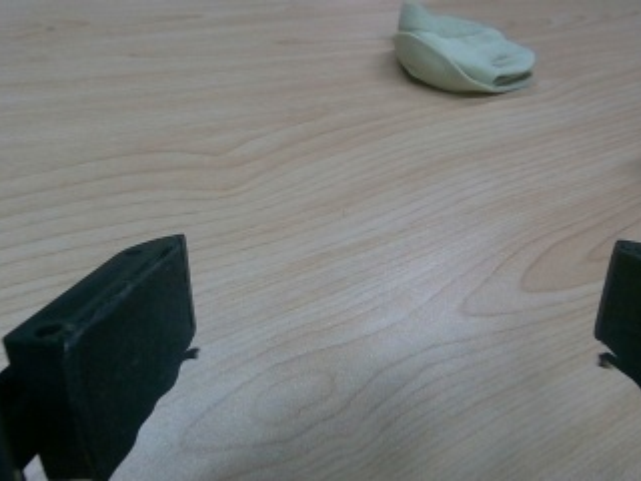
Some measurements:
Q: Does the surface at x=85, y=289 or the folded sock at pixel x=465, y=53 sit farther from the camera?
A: folded sock at pixel x=465, y=53
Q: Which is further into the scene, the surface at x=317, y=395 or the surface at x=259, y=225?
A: surface at x=259, y=225
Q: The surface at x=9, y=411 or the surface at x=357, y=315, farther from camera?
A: surface at x=357, y=315
